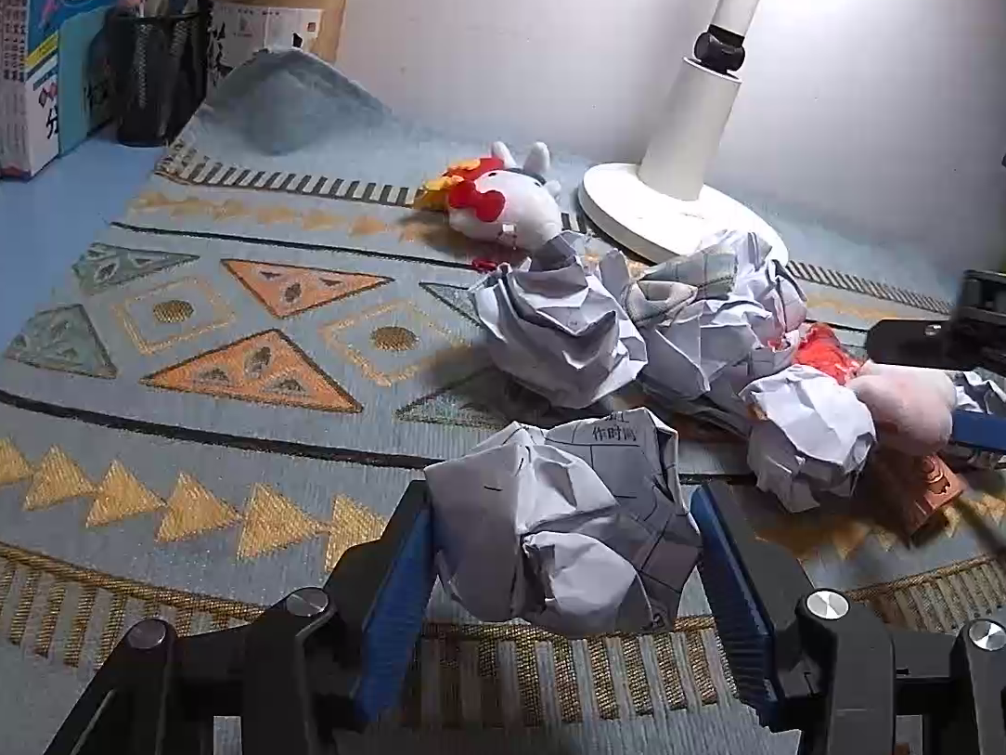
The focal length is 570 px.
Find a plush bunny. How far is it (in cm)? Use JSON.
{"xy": [489, 197], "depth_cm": 28.1}
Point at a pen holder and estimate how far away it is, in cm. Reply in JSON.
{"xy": [160, 84], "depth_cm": 29.5}
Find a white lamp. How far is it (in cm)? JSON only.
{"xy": [654, 205], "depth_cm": 38.2}
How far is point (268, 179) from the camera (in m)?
0.307
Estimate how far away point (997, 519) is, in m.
0.239
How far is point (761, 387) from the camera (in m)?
0.205
